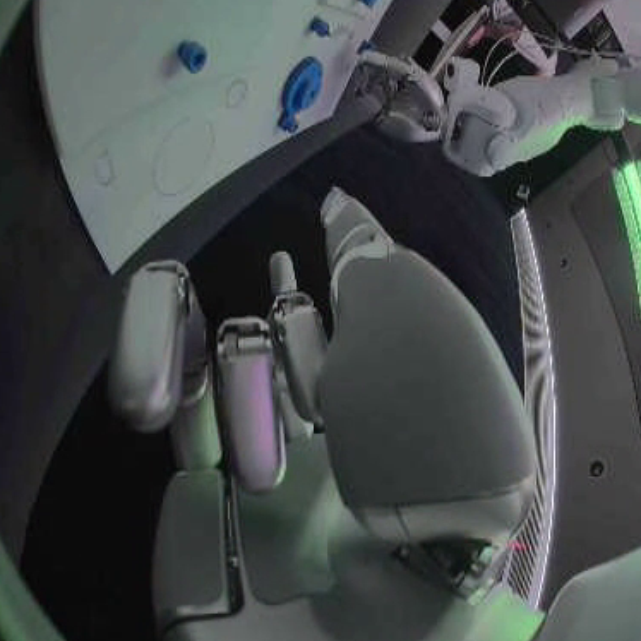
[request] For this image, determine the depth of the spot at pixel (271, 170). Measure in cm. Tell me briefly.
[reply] The spot at pixel (271, 170) lies at roughly 34.9 cm from the camera.
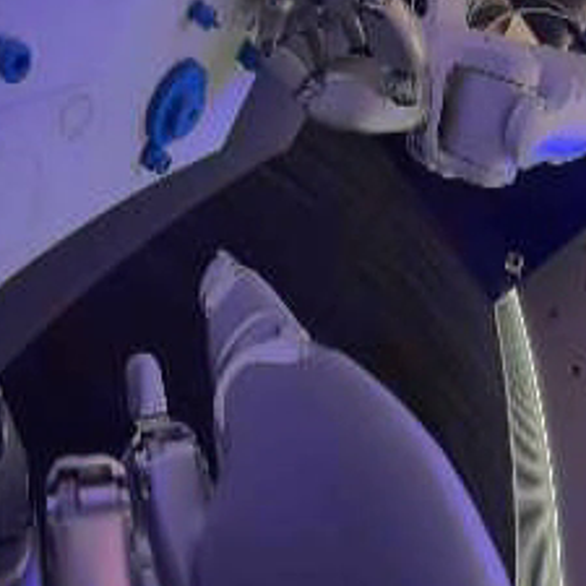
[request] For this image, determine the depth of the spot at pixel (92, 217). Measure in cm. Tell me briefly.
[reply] The spot at pixel (92, 217) lies at roughly 26.3 cm from the camera.
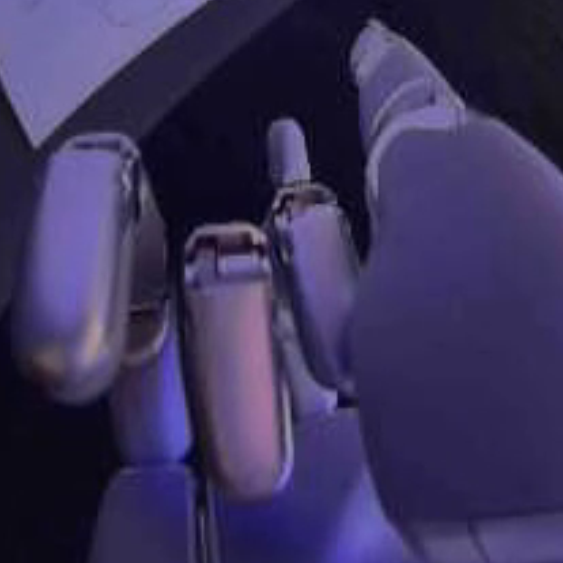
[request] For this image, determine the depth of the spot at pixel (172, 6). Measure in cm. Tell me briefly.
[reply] The spot at pixel (172, 6) lies at roughly 21.0 cm from the camera.
